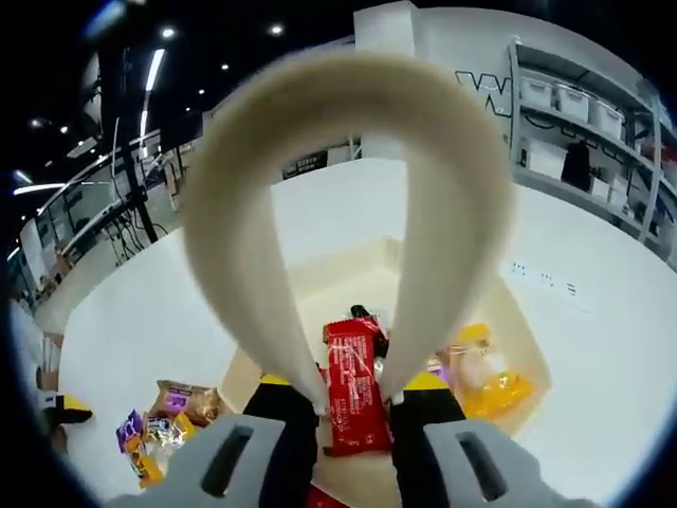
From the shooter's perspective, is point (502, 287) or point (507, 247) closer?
point (502, 287)

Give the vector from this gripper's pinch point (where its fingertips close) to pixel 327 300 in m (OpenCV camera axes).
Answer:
(-0.032, -0.022, 0.069)

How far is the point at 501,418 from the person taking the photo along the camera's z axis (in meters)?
0.092

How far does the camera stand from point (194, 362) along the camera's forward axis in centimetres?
14.5

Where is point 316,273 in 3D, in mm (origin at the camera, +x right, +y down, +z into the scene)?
(-32, 10, 209)

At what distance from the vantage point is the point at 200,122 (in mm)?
1754

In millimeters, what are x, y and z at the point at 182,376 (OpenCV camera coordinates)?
(-143, 97, 131)

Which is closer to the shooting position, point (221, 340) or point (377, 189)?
point (221, 340)

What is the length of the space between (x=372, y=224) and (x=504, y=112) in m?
2.306

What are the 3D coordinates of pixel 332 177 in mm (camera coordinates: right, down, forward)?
(-50, -243, 599)

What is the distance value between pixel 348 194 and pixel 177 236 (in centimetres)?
38.8

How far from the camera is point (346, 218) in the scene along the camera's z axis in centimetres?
35.5

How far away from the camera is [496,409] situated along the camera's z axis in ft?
0.294

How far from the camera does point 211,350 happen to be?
6.17 inches

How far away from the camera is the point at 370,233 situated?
0.309 m

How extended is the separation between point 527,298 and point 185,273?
43.3 centimetres

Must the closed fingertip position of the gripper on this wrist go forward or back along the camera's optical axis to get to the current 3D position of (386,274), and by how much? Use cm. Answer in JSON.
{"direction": "forward", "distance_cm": 9.0}

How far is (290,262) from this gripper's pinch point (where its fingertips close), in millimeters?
164

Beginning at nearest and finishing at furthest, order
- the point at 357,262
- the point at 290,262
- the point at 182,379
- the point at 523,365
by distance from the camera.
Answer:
the point at 523,365, the point at 182,379, the point at 357,262, the point at 290,262

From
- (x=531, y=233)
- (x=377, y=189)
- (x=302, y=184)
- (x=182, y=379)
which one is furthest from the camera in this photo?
(x=302, y=184)

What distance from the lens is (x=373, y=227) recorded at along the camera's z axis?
325 millimetres

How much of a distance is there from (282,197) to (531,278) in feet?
1.613

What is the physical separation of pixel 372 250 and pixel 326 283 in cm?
6.1

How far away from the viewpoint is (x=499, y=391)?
9.6cm

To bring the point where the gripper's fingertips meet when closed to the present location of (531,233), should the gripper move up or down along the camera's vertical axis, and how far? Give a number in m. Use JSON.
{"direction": "up", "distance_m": 0.108}

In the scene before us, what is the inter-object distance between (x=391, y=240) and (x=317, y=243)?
0.108 metres

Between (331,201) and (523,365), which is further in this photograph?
(331,201)
